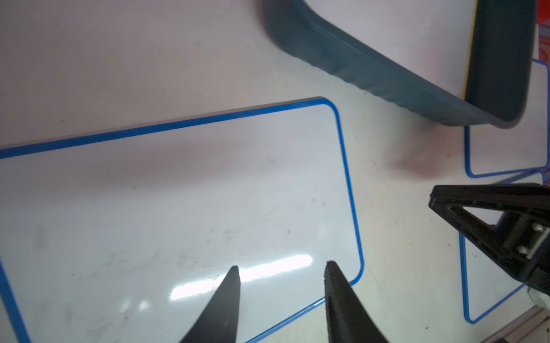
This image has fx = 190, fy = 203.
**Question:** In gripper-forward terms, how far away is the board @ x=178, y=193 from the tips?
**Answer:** 3.1 inches.

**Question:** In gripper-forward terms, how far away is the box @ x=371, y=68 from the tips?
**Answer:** 5.4 inches.

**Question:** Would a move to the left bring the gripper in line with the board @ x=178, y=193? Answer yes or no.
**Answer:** Yes.

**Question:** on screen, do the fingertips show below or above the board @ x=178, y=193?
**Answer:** Below.

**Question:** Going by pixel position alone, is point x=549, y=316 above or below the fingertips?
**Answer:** Below.

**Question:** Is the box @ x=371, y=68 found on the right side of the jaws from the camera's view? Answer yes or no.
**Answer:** Yes.

